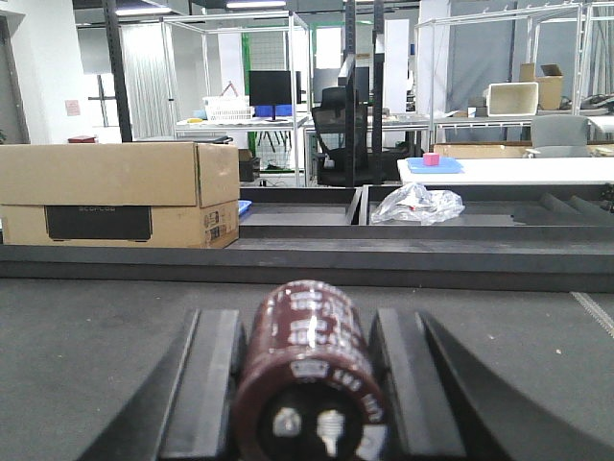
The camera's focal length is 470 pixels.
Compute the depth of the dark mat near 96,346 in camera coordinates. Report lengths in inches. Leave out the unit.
29.7
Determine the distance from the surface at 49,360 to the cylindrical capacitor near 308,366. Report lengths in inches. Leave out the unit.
30.3
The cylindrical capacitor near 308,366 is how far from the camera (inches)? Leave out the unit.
3.5
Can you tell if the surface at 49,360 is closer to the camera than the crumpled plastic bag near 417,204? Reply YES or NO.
YES.
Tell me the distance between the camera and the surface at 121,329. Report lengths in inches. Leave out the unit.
31.6
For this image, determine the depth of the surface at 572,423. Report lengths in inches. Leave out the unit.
21.2
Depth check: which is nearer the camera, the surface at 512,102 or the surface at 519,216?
surface at 519,216
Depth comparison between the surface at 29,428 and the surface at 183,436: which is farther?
surface at 29,428
